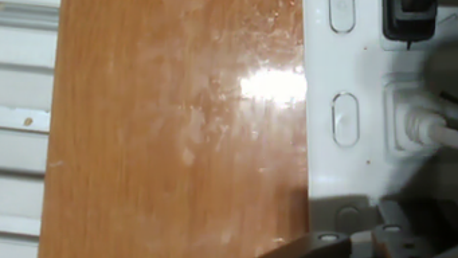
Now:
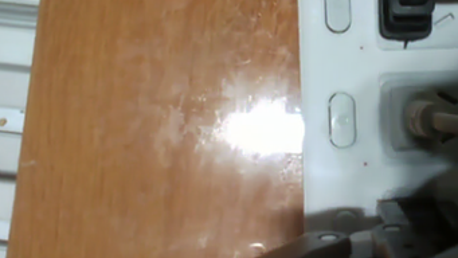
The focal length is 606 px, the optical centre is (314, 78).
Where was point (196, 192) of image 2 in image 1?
[219, 190]
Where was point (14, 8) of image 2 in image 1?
[34, 9]
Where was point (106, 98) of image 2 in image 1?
[129, 99]
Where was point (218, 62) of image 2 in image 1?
[237, 62]
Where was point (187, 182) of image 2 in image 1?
[209, 180]
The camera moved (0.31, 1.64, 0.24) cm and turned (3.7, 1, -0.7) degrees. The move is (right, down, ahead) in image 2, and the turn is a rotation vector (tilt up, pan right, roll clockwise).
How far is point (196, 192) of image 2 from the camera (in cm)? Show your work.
In image 1: (219, 190)
Lens distortion: small
Without the rotation = (219, 190) rotated by (-3.7, -1, 0.7) degrees = (205, 230)
Disparity in y = 230 − 192 = 38 px
Pixels from centre = 230 − 78 = 152 px
Depth = (focal length × move down − pixels from centre × move ahead) ÷ disparity = (606 × 1.64 − 152 × 0.24) ÷ 38 = (993.84 − 36.48) ÷ 38 = 957.36 ÷ 38 = 25.2 cm
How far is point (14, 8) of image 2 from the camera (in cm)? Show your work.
In image 1: (34, 9)
Lens distortion: small
Without the rotation = (34, 9) rotated by (-3.7, -1, 0.7) degrees = (23, 45)
Disparity in y = 45 − 8 = 37 px
Pixels from centre = 45 − 78 = -33 px
Depth = (focal length × move down − pixels from centre × move ahead) ÷ disparity = (606 × 1.64 − (-33) × 0.24) ÷ 37 = (993.84 − (-7.92)) ÷ 37 = 1001.76 ÷ 37 = 27.1 cm
